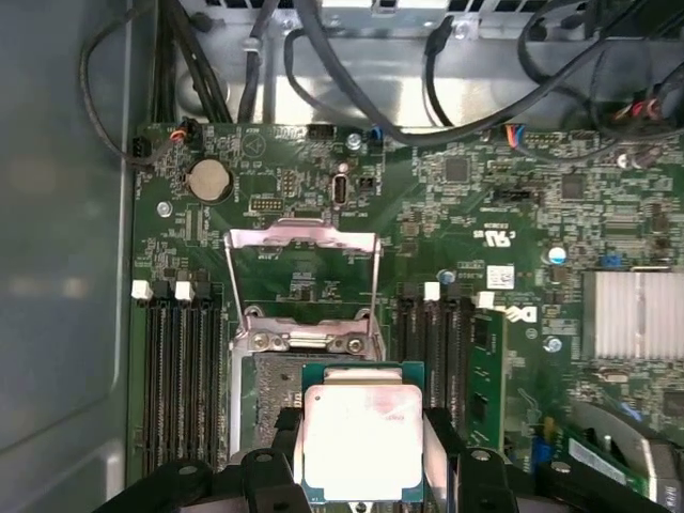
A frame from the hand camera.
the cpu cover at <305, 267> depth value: 21.1 centimeters
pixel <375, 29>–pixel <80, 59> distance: 14.1 centimeters
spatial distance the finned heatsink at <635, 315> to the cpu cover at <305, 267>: 15.9 centimeters
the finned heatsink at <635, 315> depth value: 19.8 centimeters
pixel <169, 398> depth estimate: 20.9 centimeters
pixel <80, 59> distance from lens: 17.2 centimeters
